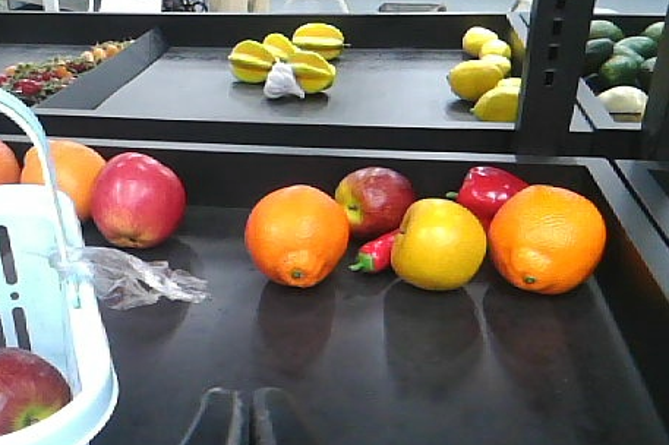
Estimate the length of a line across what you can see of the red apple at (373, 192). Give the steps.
Actual size: about 6.8 cm
Opposite edges: (363, 168), (390, 228)
Apparent size = sqrt((390 - 363)^2 + (228 - 168)^2) = 66 px
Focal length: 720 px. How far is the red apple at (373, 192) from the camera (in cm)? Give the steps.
Distance from the camera = focal length * actual size / apparent size = 720 * 6.8 / 66 = 74.2 cm
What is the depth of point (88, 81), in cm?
121.7
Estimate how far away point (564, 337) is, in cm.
59.6
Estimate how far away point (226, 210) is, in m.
0.84
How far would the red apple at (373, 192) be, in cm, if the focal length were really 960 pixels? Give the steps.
Distance from the camera = focal length * actual size / apparent size = 960 * 6.8 / 66 = 98.9 cm
